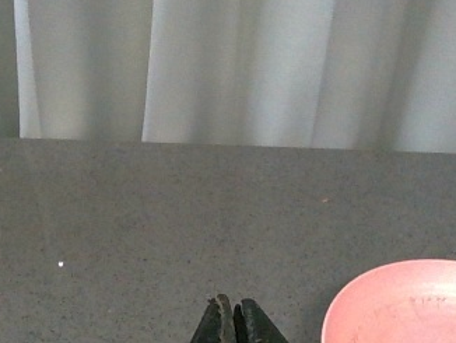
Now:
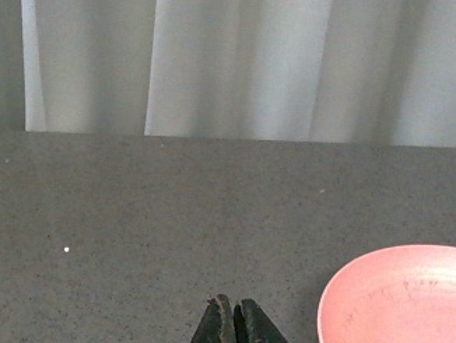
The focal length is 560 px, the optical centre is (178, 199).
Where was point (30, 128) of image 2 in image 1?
[24, 134]
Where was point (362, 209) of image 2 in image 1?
[367, 219]
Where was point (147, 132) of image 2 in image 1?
[144, 138]
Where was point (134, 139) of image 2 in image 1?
[131, 146]
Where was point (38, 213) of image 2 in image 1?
[32, 225]
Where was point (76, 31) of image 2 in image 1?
[70, 36]
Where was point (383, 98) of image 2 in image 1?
[387, 103]
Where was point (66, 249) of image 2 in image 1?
[60, 264]
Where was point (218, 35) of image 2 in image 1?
[217, 39]
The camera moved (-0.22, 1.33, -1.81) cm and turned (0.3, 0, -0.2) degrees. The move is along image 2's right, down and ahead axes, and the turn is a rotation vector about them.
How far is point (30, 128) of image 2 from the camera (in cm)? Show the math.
Match in image 1: (24, 134)
Lens distortion: small
With the camera's turn undone = (24, 134) rotated by (-0.3, 0, 0.2) degrees = (24, 136)
Parallax in y = 136 - 128 = 8 px, too small to triangulate
Estimated depth ≈ 73.0 cm
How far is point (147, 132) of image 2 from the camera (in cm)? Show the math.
Match in image 1: (144, 138)
Lens distortion: small
With the camera's turn undone = (144, 138) rotated by (-0.3, 0, 0.2) degrees = (144, 141)
Parallax in y = 141 - 132 = 9 px, too small to triangulate
Estimated depth ≈ 72.4 cm
